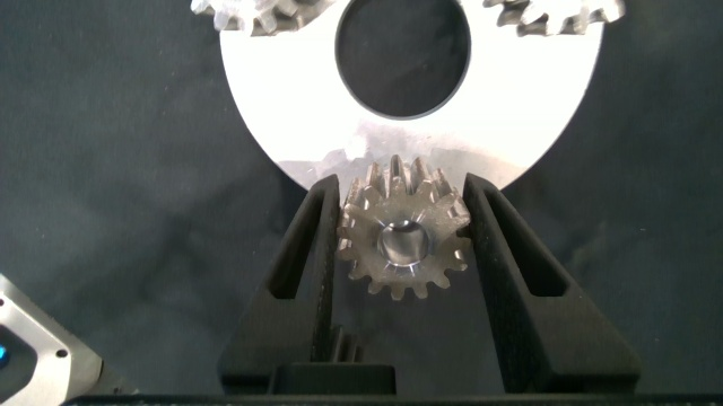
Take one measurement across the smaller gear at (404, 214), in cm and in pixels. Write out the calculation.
True size ≈ 3.9 cm
Edges: (404, 165), (404, 290)
Size in pixels = 290 - 165 = 125 px
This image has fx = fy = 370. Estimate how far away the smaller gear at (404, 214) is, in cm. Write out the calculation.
Distance = focal length * true size / size in pixels = 370 * 3.9 / 125 = 11.5 cm
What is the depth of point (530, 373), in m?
0.070
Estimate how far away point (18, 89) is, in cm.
16.2
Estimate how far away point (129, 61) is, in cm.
15.2
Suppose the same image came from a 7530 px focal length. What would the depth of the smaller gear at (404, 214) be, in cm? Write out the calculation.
Distance = focal length * true size / size in pixels = 7530 * 3.9 / 125 = 234.9 cm
